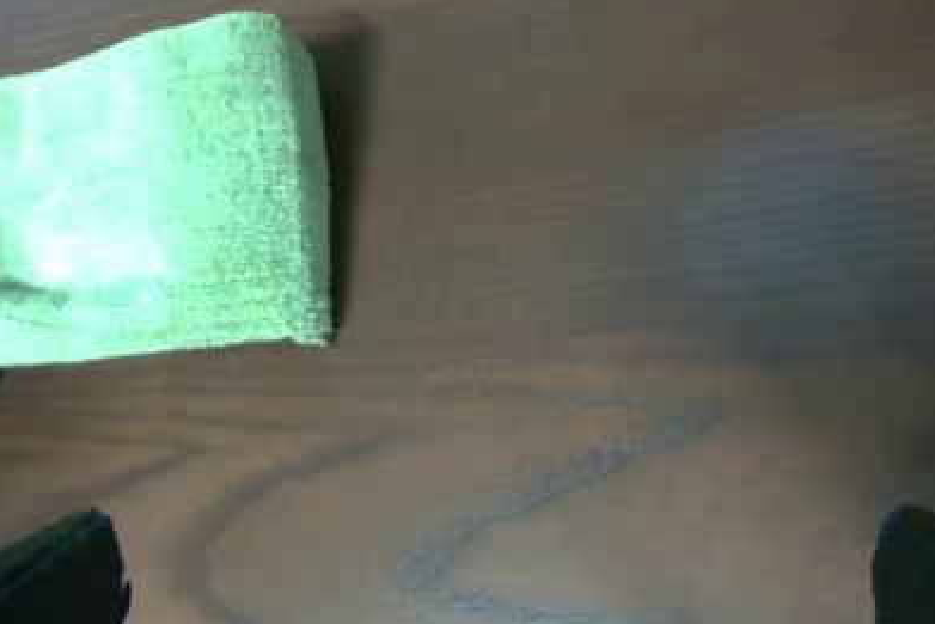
side-to-side offset of the lime-green cloth at <127, 192> from fingertips
A: left 134 millimeters B: right 134 millimeters

A

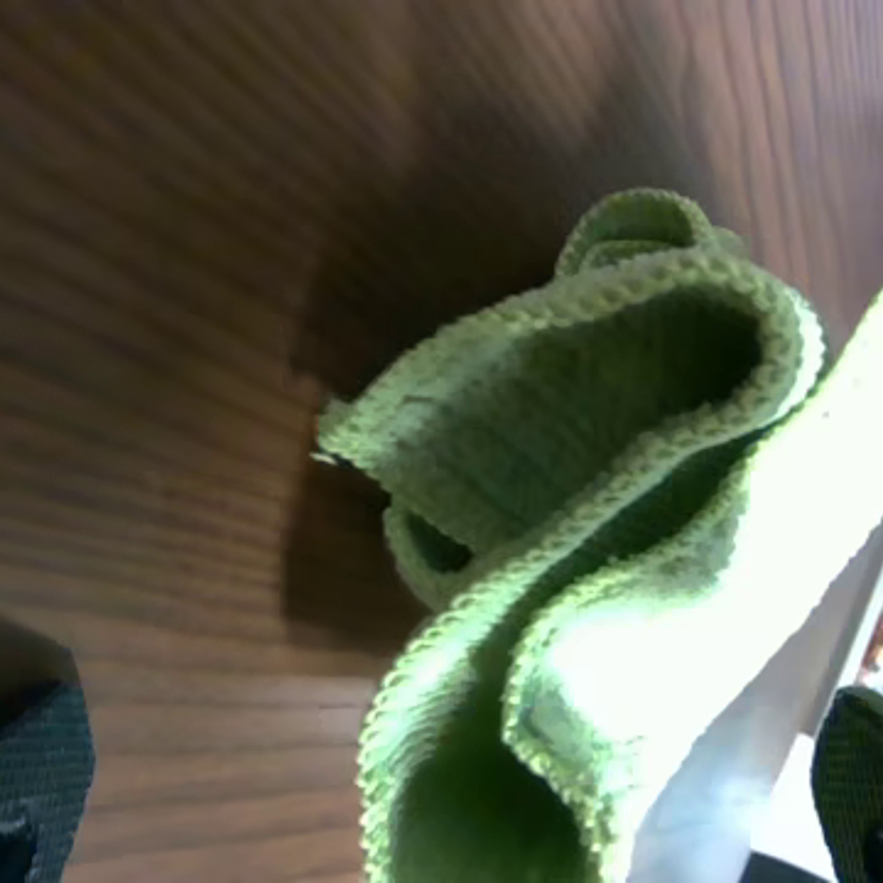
side-to-side offset of the lime-green cloth at <629, 467> from fingertips
A: right 22 millimeters B: left 22 millimeters

A

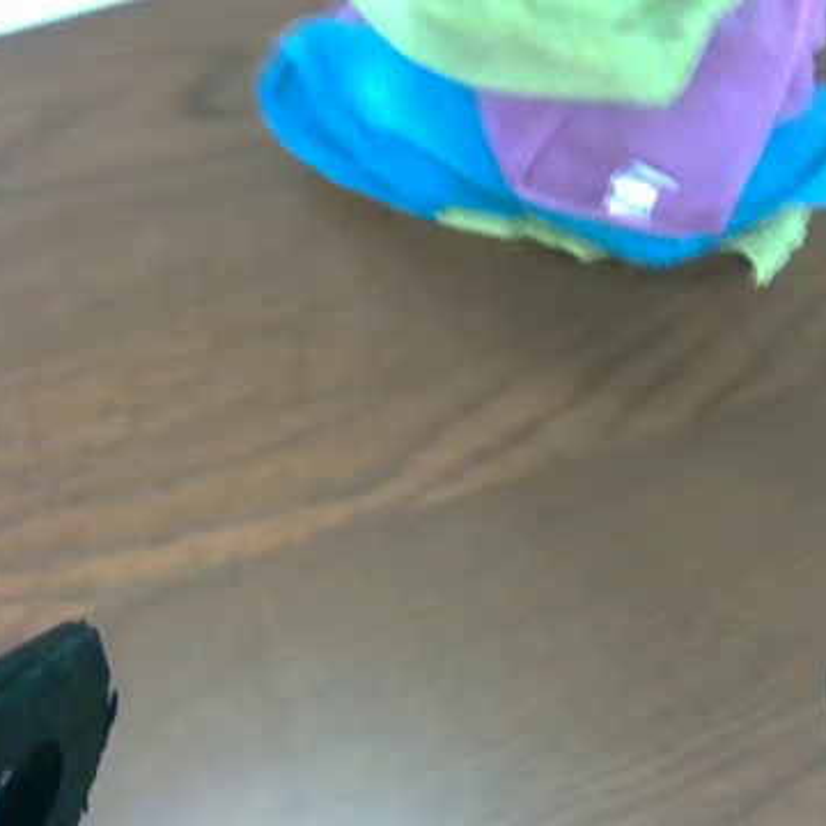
side-to-side offset of the purple cloth at <643, 168> from fingertips
A: left 84 millimeters B: right 84 millimeters

B

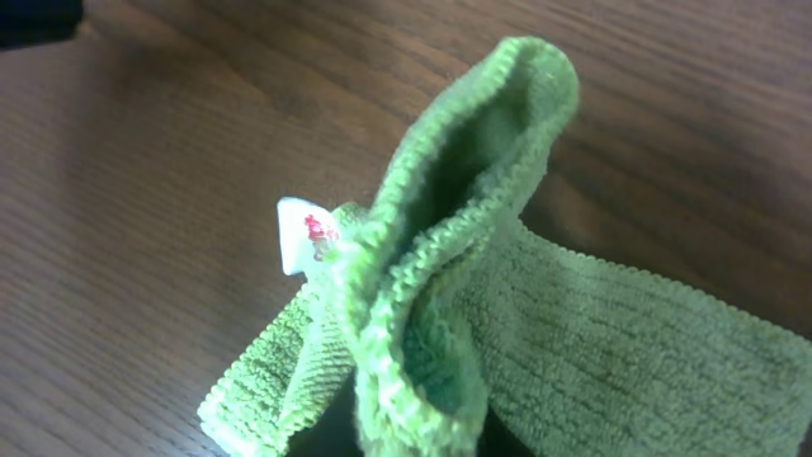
side-to-side offset of the white label at <308, 227> from fingertips
A: left 34 millimeters B: right 34 millimeters

A

